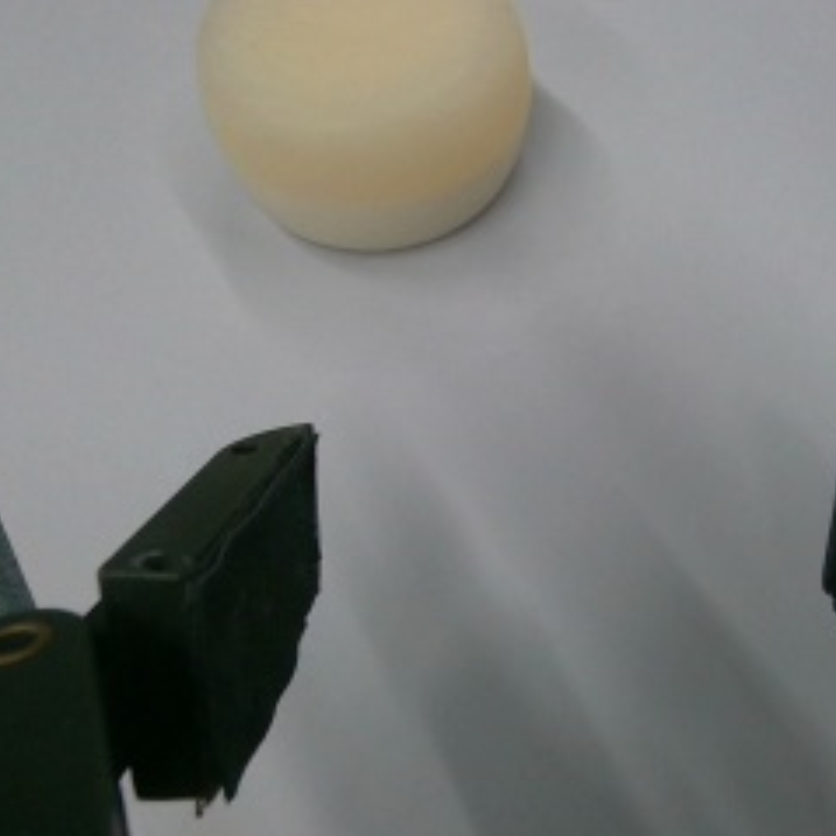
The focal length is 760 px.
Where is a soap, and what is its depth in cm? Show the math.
Location: (362, 106)
Endpoints: (211, 124), (526, 124)
Apparent size = 526 - 211 = 315 px
Actual size ~ 6.1 cm
Depth = focal length * actual size / apparent size = 760 * 6.1 / 315 = 14.7 cm
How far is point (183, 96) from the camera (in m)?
0.19
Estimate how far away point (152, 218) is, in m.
0.17
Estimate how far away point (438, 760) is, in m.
0.12
